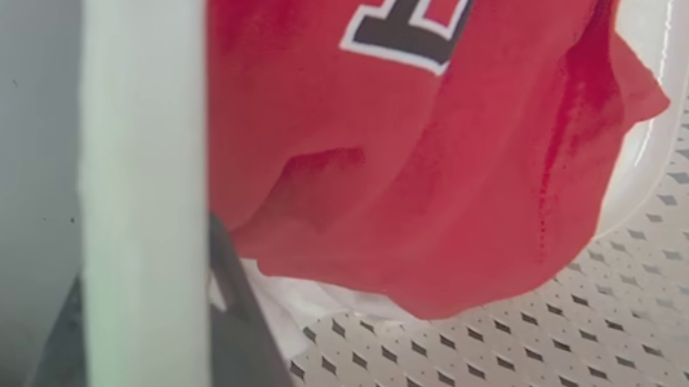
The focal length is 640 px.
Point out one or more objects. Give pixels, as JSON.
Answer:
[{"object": "perforated wall", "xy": [645, 364]}]

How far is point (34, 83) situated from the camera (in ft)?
1.225

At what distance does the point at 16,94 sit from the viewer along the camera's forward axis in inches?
14.57

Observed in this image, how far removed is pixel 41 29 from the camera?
1.193 ft

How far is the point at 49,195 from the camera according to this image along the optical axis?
398mm
